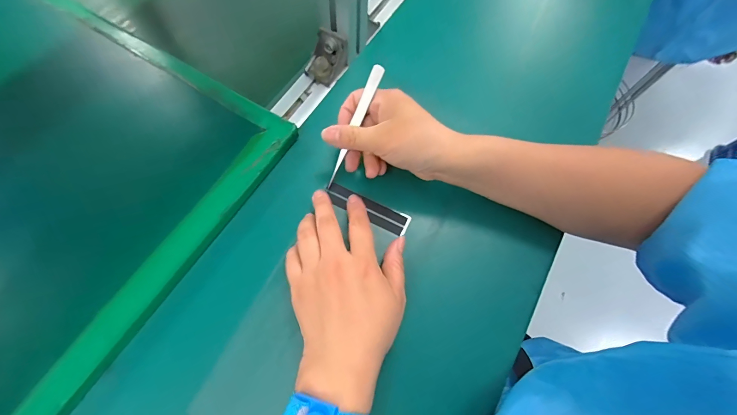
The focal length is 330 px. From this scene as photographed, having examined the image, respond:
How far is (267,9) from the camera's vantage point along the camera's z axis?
22.10 inches

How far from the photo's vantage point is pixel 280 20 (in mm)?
576

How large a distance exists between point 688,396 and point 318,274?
230 mm

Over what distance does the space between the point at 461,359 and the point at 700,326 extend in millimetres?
172

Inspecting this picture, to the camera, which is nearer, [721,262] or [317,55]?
[721,262]

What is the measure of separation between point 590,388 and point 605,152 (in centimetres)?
19.0

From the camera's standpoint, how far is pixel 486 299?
31.8 centimetres

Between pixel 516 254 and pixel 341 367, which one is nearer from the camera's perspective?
pixel 341 367

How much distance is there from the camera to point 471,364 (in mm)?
304

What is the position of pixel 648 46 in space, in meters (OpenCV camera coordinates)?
(0.722, -0.415, 0.845)

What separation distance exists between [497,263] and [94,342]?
1.190 feet

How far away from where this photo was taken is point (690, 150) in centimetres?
136.7

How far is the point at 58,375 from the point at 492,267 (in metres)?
0.382

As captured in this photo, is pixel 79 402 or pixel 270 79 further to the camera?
pixel 270 79

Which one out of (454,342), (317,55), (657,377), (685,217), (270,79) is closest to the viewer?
(657,377)

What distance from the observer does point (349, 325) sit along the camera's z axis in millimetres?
243

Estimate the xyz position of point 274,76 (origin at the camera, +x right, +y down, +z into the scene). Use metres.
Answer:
(-0.178, -0.250, 0.623)

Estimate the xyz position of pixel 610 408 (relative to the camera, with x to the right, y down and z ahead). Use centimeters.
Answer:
(14.6, 12.1, 19.7)

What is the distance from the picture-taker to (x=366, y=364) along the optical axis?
235 mm

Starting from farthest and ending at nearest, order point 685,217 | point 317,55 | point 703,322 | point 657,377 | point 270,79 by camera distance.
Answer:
point 270,79
point 317,55
point 685,217
point 703,322
point 657,377

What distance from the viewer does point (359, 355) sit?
235mm

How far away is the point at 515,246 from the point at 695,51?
0.950m

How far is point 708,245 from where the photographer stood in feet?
0.691
